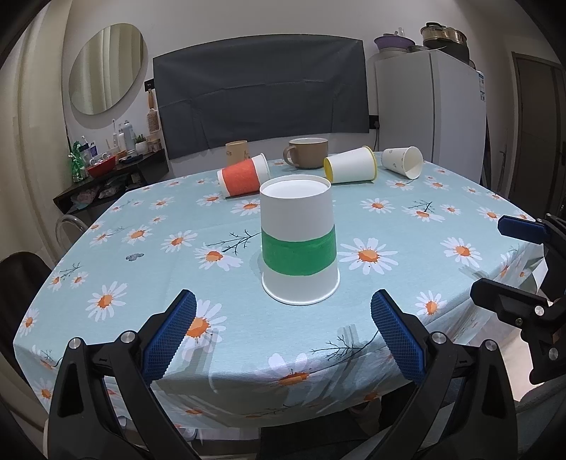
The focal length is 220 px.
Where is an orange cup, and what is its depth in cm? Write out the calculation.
Location: (242, 178)
Edge pixels: (221, 187), (268, 169)
Span in the image = sqrt((268 - 221)**2 + (187 - 169)**2) = 50 px
Actual span ~ 8.9 cm
Depth = focal length * actual span / span in the image = 220 * 8.9 / 50 = 39.2 cm
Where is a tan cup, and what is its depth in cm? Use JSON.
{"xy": [236, 150], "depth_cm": 45.6}
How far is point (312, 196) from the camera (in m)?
0.140
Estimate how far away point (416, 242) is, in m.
0.229
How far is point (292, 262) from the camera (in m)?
0.159
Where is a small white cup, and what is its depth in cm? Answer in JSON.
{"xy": [405, 160], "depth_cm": 41.2}
